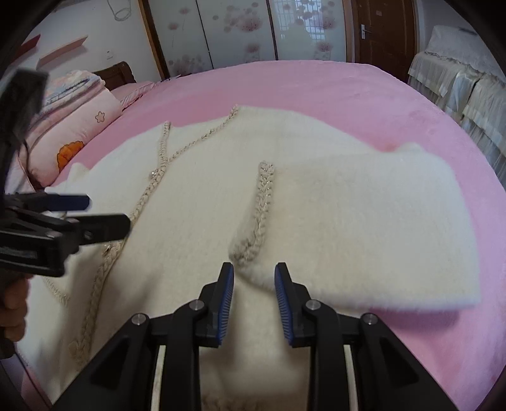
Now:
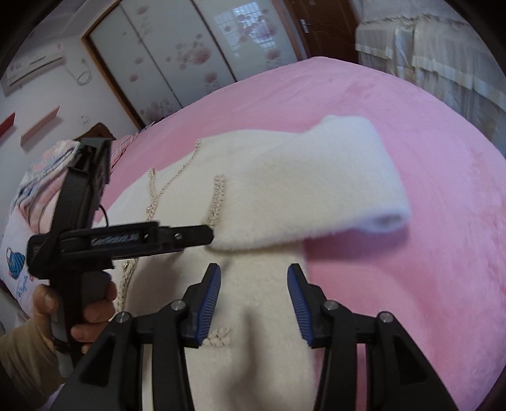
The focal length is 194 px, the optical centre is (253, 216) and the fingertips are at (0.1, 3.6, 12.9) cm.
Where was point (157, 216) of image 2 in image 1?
[163, 189]
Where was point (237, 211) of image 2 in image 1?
[289, 227]
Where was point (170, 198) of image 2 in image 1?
[185, 169]
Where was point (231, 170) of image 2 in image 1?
[283, 161]
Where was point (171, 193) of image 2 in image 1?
[188, 163]
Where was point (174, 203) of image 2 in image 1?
[190, 178]
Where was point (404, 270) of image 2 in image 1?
[445, 350]
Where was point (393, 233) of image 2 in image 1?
[450, 313]
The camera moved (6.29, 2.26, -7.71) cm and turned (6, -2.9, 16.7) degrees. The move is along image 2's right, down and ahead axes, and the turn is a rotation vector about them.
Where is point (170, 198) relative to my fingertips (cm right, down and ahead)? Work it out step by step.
Match in image 1: (185, 169)
Lens distortion: too large to triangulate
Estimated depth ≈ 32.4 cm
Right of the camera ≈ -15.0 cm
Down from the camera ≈ -3.3 cm
From the fingertips = (right, down, depth) - fingertips = (-15.0, -3.3, 32.4) - (0.1, 3.6, 12.9) = (-15.1, -6.9, 19.5) cm
Between the fingers? no
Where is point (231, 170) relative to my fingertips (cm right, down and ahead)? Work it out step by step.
Match in image 1: (283, 161)
Lens distortion: small
With the camera's turn undone = (283, 161) rotated by (-6, 2.9, -16.7) degrees = (278, 174)
Parallax in x = 278 - 231 = 47 px
Pixels from centre = 278 - 253 = 25 px
Depth = (focal length · move right - pixels from centre · move ahead) / parallax = (194 · 6.29 - 25 · (-7.71)) / 47 = (1220.26 - (-192.75)) / 47 = 1413.01 / 47 = 30.1 cm
Right of the camera ≈ -3.5 cm
Down from the camera ≈ -7.3 cm
From the fingertips = (right, down, depth) - fingertips = (-3.5, -7.3, 30.1) - (0.1, 3.6, 12.9) = (-3.6, -10.9, 17.2) cm
Between the fingers? no
